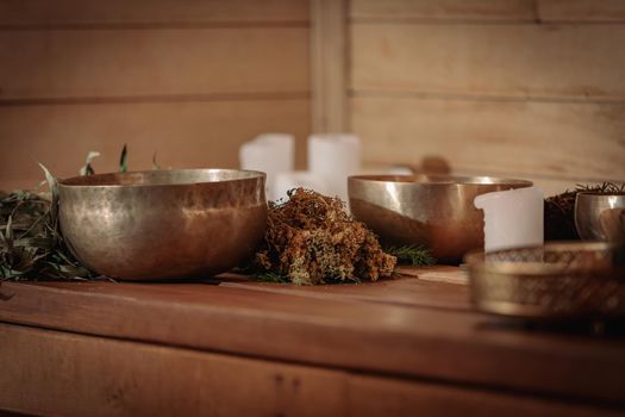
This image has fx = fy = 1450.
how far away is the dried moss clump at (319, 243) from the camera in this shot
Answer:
1.33 m
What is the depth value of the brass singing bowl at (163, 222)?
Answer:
1.31 m
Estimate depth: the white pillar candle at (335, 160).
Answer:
2.22 m
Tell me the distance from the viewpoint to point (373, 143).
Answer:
2.55 m
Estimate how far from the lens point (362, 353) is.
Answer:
1.15 m
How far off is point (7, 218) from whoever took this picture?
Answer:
1.43 m
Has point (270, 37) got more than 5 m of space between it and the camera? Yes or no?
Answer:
no
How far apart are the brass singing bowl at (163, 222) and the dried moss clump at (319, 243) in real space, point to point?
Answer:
0.14 m
